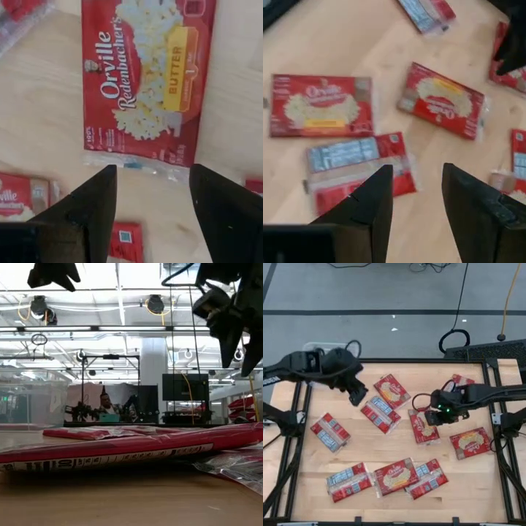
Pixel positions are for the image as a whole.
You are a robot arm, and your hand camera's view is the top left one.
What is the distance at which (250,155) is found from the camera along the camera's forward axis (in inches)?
7.56

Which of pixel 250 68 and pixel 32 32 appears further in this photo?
pixel 32 32

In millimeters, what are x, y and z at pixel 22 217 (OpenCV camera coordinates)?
(-132, 105, 284)

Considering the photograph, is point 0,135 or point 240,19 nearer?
point 240,19

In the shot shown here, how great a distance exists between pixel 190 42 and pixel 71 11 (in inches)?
4.27

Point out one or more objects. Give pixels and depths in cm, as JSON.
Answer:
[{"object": "butter-face bag", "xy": [147, 76], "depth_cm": 18.7}]

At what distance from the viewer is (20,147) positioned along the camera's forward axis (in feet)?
0.896

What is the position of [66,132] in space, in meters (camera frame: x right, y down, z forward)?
(-0.068, 0.001, 0.246)

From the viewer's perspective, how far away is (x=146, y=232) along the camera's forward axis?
0.822ft

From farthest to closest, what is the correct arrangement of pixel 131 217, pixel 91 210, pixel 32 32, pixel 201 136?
pixel 131 217, pixel 32 32, pixel 201 136, pixel 91 210

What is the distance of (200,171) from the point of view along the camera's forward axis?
0.313 feet

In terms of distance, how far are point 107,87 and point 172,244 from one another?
0.565 ft

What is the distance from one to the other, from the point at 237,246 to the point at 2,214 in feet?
1.020

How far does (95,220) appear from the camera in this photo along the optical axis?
6.6 cm

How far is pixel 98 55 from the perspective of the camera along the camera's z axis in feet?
0.632

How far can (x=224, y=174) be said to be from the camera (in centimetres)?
20.4

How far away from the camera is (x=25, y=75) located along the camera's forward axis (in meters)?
0.241

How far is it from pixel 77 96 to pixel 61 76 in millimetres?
25
